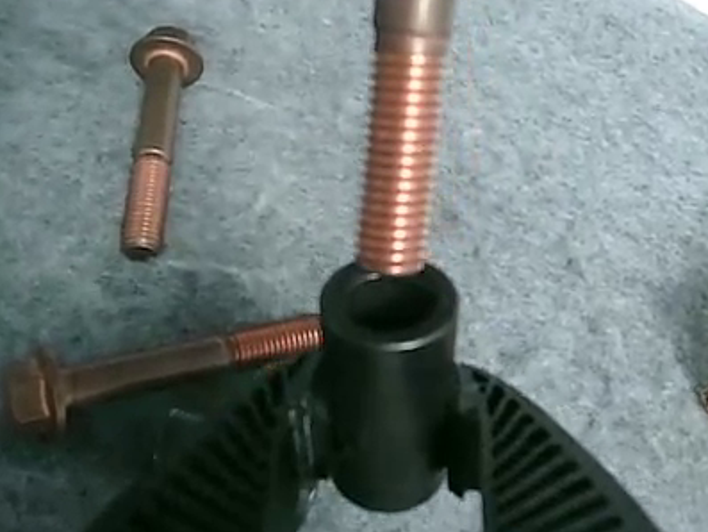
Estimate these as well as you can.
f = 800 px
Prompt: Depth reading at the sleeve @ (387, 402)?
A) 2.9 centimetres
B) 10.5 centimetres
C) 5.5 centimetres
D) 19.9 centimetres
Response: B

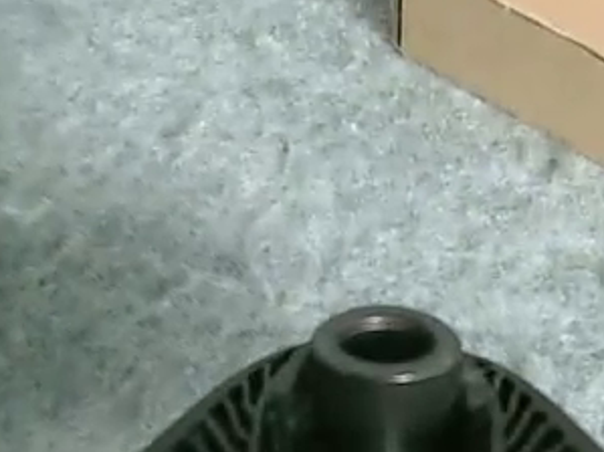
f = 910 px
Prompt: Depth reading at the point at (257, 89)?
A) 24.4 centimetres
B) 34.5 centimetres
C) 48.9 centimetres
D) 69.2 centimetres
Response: A

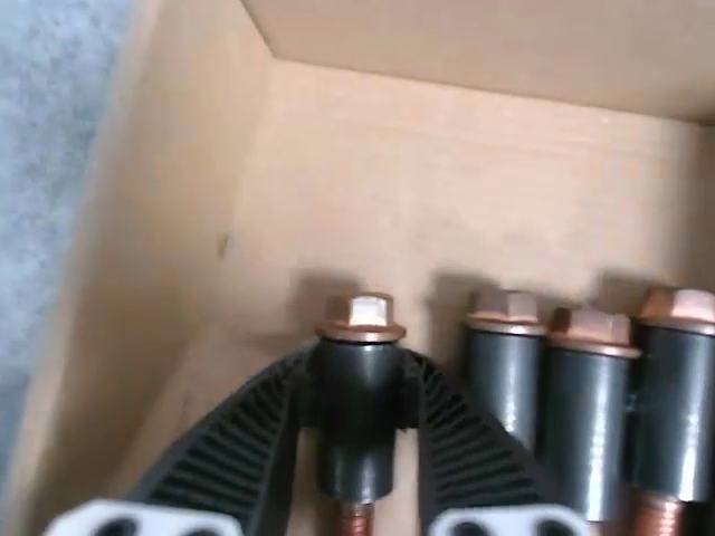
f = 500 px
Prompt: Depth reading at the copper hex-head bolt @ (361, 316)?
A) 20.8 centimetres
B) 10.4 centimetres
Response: B

